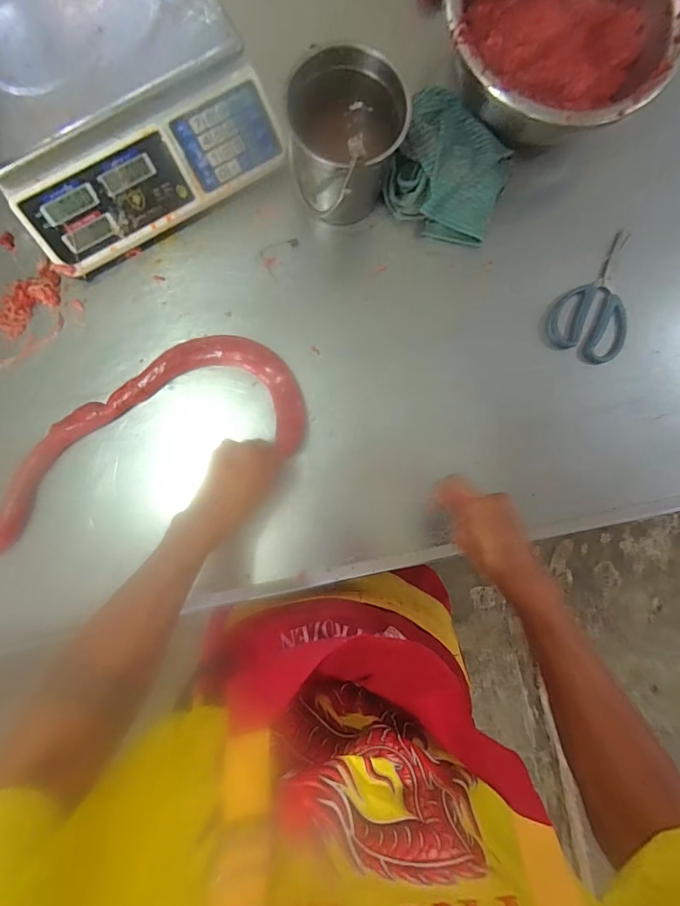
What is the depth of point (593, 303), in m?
0.577
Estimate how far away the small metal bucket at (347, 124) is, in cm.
51.0
